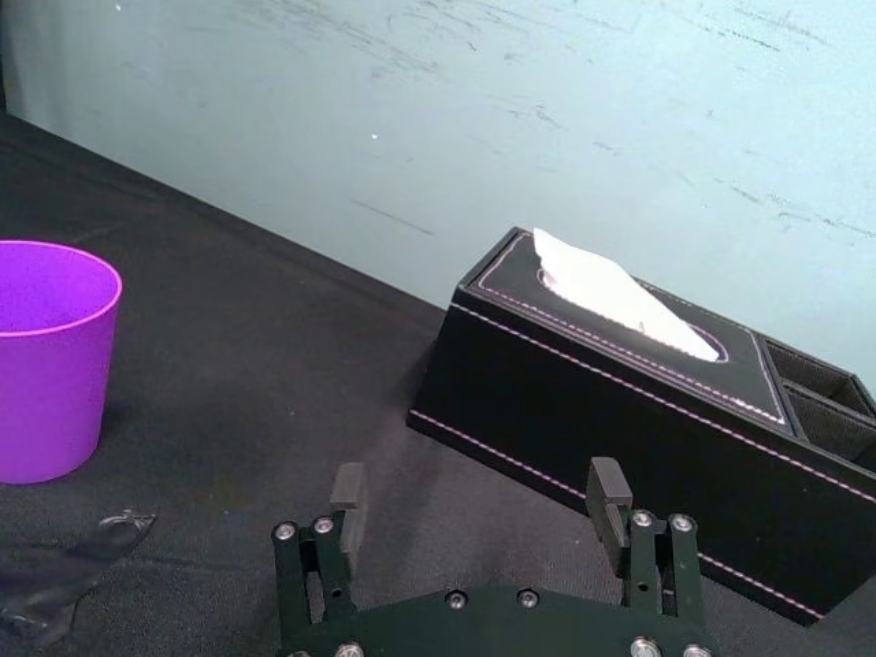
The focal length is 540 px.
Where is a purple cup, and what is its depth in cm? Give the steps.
Location: (59, 290)
Endpoints: (60, 245), (60, 475)
Size in pixels = 475 - 245 = 230 px
Actual size: about 9.4 cm
Distance from the camera = focal length * actual size / size in pixels = 540 * 9.4 / 230 = 22.1 cm
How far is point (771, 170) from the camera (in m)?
0.538
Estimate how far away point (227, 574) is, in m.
0.210
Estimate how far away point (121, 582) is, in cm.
19.5
